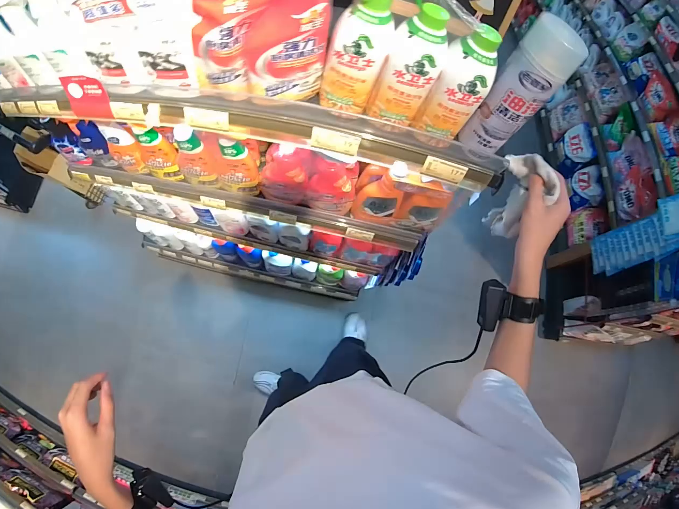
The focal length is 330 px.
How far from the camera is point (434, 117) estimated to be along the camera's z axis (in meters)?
0.37

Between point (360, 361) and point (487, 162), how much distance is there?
1.716ft

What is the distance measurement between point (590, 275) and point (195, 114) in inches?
72.20

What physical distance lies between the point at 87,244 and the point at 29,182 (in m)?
0.60

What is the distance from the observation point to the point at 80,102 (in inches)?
14.59

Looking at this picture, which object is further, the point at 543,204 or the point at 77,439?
the point at 543,204

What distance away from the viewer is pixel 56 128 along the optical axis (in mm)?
527

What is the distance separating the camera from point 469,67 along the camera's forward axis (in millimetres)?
290

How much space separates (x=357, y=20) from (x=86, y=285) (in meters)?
1.69

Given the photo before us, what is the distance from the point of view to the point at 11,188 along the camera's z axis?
1.12m

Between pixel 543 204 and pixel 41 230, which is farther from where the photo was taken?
pixel 41 230

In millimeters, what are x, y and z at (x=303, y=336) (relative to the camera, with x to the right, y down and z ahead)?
(-164, 389, 1521)

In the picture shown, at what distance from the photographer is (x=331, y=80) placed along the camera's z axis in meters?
0.35

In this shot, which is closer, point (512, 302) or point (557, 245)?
point (512, 302)

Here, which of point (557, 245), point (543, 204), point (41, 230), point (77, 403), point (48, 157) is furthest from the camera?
point (557, 245)

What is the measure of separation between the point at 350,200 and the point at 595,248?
1438 millimetres

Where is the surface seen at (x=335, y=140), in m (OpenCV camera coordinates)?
(-0.004, -0.153, 0.424)

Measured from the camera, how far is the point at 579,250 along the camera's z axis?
1522mm

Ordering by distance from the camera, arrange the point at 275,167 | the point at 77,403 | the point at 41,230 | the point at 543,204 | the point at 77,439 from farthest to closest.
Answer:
the point at 41,230 → the point at 275,167 → the point at 543,204 → the point at 77,403 → the point at 77,439

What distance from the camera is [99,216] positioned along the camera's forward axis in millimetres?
1408

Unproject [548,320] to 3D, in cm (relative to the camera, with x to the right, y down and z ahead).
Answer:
(124.7, 40.0, 163.6)

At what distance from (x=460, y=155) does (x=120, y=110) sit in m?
0.52

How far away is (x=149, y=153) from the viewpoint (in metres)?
0.58
